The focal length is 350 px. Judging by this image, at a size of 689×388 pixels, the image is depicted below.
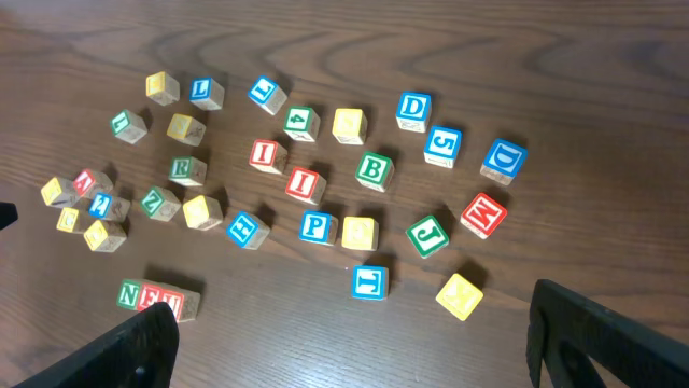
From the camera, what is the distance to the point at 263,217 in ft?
1.35

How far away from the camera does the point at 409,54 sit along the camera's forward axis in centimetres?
40.9

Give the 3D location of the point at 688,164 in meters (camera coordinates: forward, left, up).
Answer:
(0.307, -0.308, 0.025)

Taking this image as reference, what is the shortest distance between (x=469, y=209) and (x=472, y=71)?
0.536ft

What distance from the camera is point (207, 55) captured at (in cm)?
49.7

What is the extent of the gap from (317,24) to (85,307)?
0.48 metres

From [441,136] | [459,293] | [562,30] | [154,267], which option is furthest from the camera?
[154,267]

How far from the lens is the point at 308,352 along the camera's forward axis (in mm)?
361

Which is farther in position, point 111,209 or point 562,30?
point 111,209

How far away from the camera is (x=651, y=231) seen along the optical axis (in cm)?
30.3

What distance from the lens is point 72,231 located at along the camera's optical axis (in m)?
0.45

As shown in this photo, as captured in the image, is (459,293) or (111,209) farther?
(111,209)

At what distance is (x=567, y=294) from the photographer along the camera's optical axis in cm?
8.0

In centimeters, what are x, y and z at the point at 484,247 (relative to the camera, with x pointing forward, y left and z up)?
(33.7, -13.9, -5.3)

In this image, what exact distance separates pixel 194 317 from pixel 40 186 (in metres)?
0.35

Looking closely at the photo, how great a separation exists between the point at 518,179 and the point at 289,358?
11.69 inches

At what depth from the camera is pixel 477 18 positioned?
39.5 centimetres

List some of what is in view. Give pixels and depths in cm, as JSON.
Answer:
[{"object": "yellow cube", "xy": [361, 231], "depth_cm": 34.5}]
